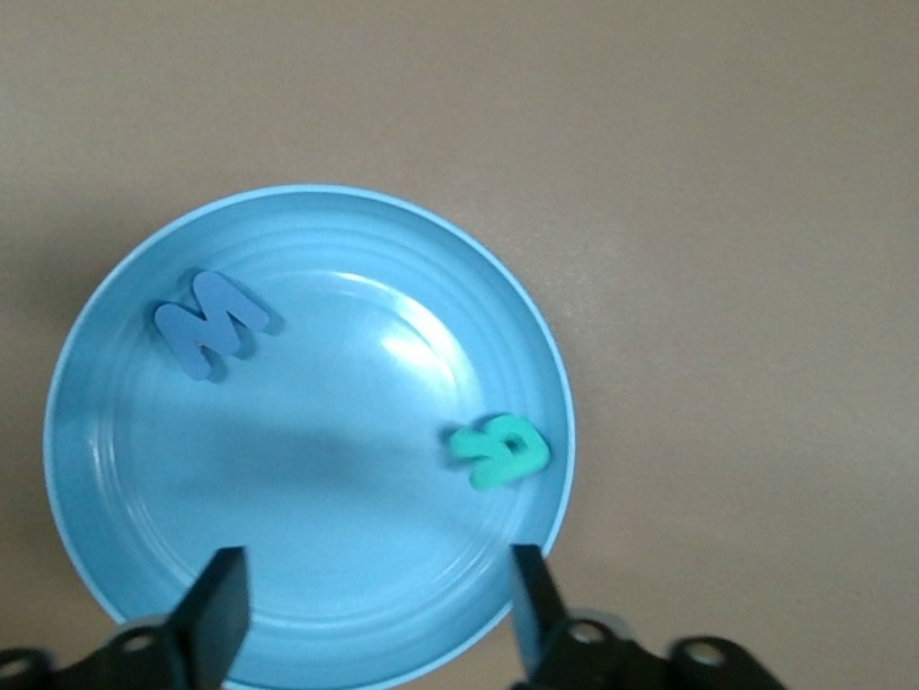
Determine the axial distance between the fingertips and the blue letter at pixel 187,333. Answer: 7.5 cm
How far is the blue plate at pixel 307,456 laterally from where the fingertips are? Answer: left by 3.4 cm
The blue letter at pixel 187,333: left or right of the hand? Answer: left
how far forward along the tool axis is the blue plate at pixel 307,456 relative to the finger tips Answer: 8.6 cm
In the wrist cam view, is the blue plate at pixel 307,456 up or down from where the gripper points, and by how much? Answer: up by 0.4 cm
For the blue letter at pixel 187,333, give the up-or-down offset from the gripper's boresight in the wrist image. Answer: up by 5.6 cm
